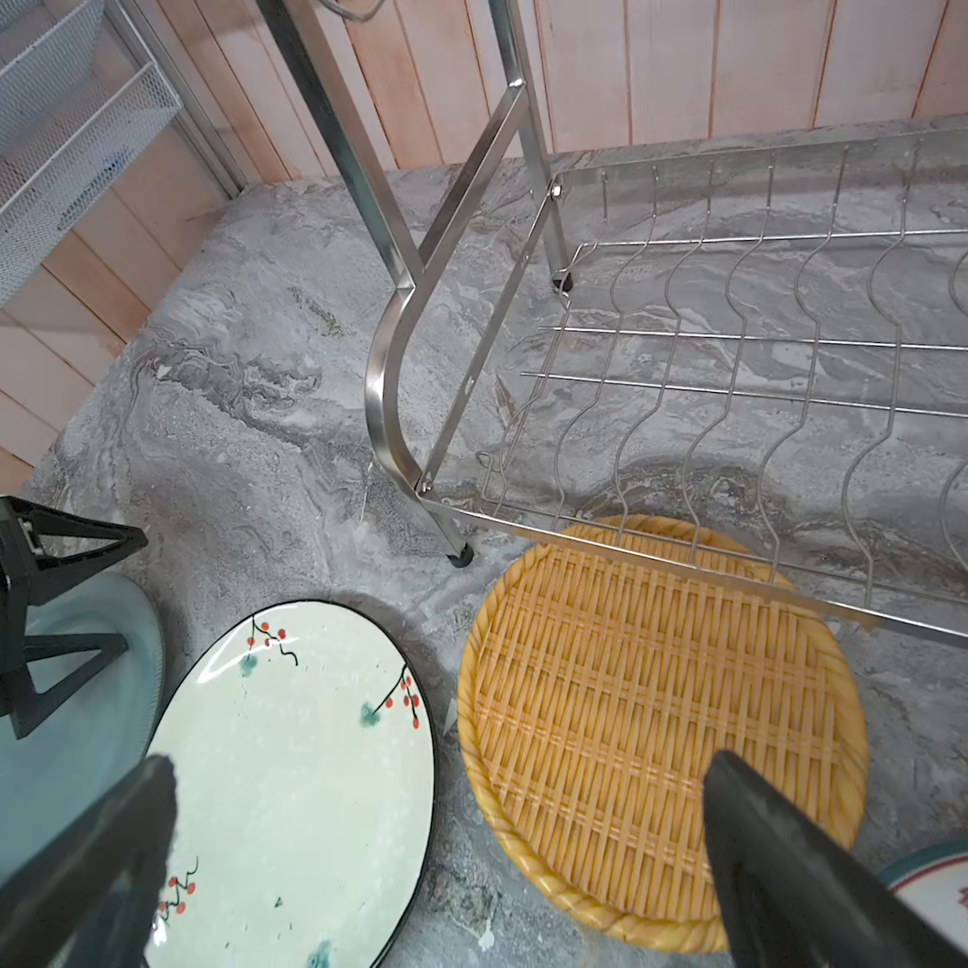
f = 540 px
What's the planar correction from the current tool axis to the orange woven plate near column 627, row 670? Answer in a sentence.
The gripper should go 3.9 inches to the right and 4.7 inches down.
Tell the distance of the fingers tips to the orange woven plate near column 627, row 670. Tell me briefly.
Looks like 8.2 inches.
